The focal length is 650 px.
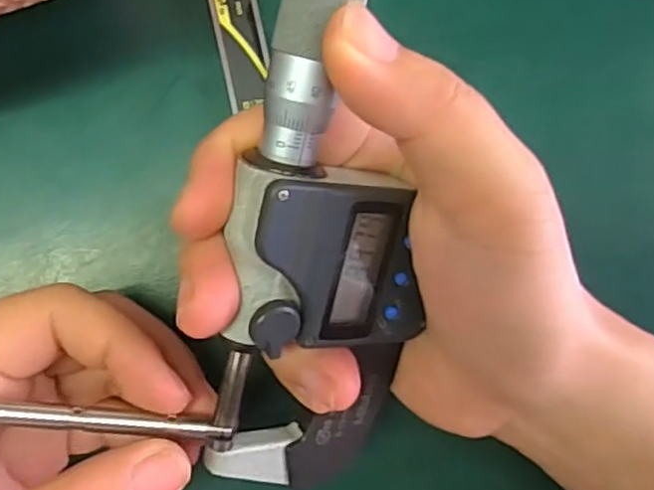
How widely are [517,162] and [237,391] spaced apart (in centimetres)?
8.9

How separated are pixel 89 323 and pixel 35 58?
10.8 cm

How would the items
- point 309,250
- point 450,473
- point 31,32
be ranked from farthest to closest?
point 450,473, point 31,32, point 309,250

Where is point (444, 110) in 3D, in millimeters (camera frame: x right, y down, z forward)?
(23, -27, 128)

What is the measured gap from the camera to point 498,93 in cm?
25.2

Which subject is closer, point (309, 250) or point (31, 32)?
point (309, 250)

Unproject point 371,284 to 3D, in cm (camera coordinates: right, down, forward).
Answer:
(1.1, 0.9, 16.1)

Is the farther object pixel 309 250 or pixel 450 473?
pixel 450 473

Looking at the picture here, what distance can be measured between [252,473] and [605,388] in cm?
9.3

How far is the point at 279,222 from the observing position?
13.9cm

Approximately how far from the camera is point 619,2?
242mm

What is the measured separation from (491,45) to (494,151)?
0.441ft

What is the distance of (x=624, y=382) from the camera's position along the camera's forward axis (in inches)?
6.33

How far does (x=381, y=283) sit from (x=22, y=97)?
148 millimetres

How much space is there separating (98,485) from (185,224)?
0.06 m

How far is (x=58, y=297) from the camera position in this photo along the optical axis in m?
0.17

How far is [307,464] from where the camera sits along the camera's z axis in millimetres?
187

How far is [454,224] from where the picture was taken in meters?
0.14

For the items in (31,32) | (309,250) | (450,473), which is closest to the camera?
(309,250)

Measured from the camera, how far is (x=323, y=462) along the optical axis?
0.621 ft

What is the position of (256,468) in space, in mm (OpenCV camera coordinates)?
(-19, 60, 180)

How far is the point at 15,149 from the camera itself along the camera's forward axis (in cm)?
22.7
